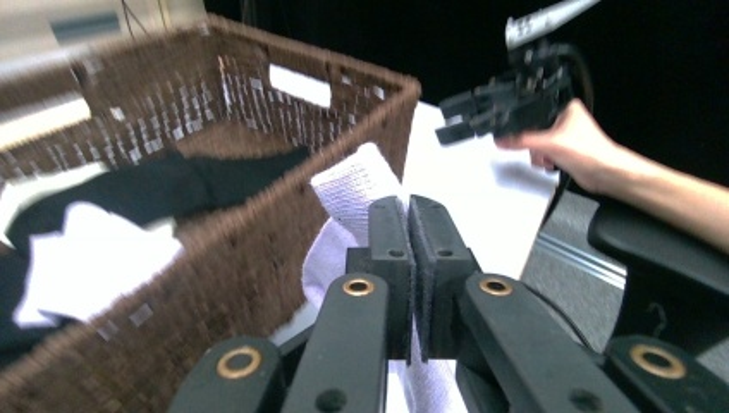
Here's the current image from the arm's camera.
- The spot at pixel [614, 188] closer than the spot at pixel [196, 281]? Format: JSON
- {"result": false}
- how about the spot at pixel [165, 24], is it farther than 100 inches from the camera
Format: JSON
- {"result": false}
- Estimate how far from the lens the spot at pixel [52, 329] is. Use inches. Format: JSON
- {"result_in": 9.4}
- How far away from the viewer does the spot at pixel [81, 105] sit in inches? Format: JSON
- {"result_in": 13.1}
